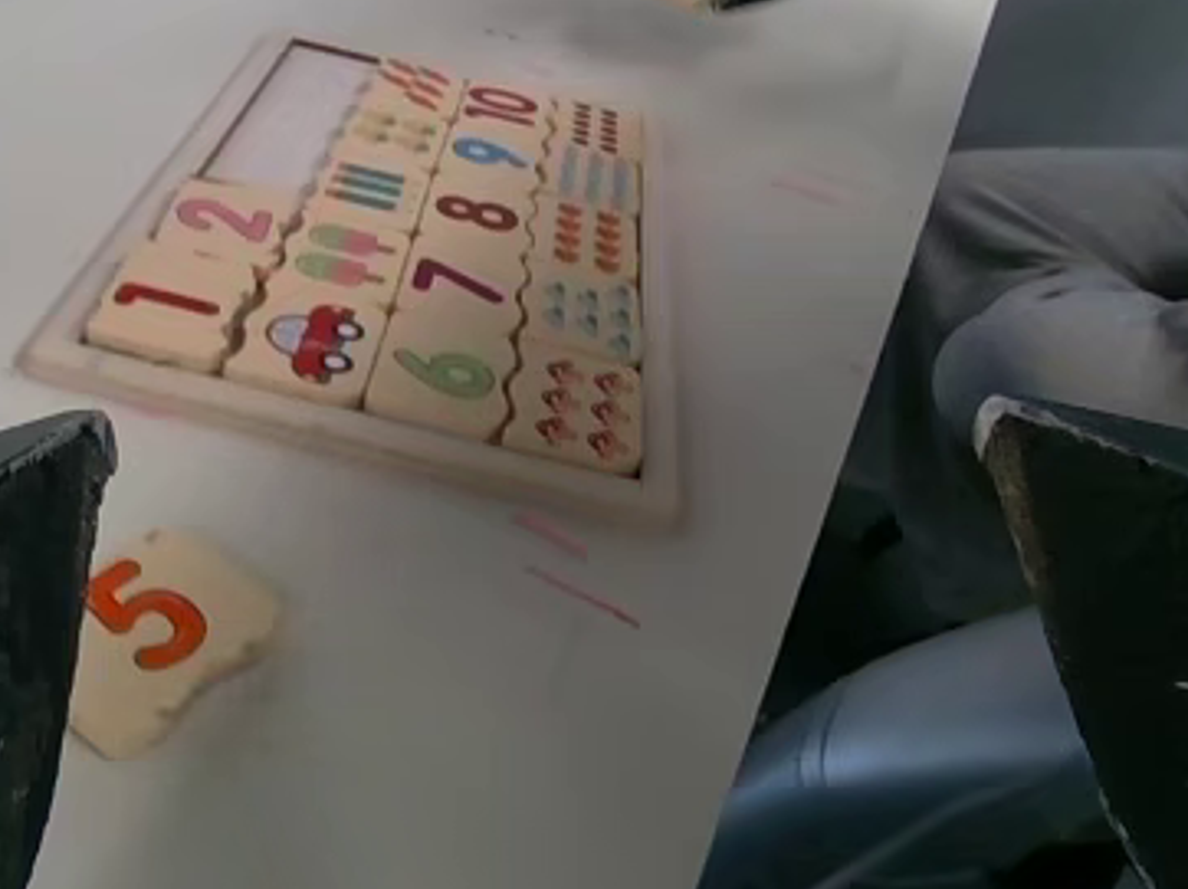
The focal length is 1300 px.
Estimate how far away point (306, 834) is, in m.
0.173
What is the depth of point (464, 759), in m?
0.189
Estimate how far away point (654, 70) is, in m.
0.452
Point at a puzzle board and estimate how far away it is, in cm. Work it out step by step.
Position in the image: (398, 264)
Edges: (142, 193), (670, 324)
Apparent size = √((670 − 142)² + (324 − 193)²) = 544 px
Physical size ≈ 12.6 cm
Depth = focal length × physical size ÷ apparent size = 1300 × 12.6 ÷ 544 = 30.1 cm
